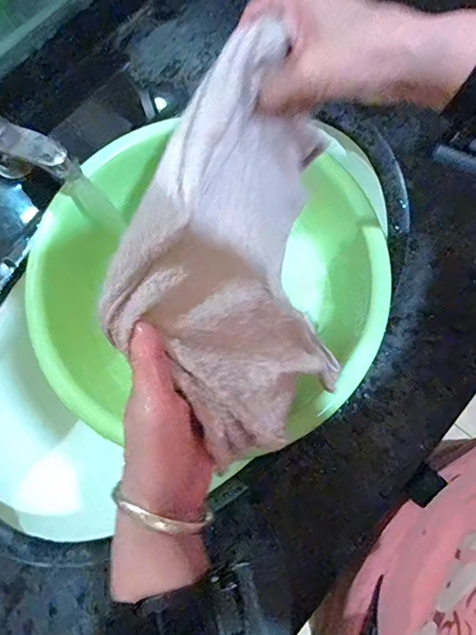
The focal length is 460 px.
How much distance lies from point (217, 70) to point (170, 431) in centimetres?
21.0

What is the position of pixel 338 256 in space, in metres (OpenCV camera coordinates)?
(0.109, -0.067, 0.496)

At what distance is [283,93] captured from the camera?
283mm

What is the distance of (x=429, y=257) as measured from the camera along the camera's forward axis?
442 millimetres

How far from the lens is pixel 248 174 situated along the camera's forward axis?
0.31 m

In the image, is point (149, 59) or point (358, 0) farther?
point (149, 59)

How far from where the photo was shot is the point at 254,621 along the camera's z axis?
0.26 m

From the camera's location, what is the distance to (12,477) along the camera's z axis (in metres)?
0.56

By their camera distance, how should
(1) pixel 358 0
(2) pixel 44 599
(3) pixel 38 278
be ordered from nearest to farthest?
(1) pixel 358 0 < (2) pixel 44 599 < (3) pixel 38 278

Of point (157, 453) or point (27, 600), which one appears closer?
point (157, 453)

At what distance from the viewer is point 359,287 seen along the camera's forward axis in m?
0.47

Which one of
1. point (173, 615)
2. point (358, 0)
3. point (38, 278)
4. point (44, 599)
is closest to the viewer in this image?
point (173, 615)

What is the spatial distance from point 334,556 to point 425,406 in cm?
14.9

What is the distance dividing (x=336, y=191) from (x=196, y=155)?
22.4 cm

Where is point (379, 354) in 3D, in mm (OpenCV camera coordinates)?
(129, 33, 415)

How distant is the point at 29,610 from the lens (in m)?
0.37

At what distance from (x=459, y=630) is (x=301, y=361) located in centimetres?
16.3

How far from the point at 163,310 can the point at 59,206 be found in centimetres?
25.8

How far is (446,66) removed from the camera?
24.9 cm

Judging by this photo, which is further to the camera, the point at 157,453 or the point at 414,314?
the point at 414,314

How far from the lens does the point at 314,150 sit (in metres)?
0.35

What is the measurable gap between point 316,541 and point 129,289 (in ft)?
0.85

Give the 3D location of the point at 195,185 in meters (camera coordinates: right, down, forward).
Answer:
(-0.026, -0.080, 0.275)
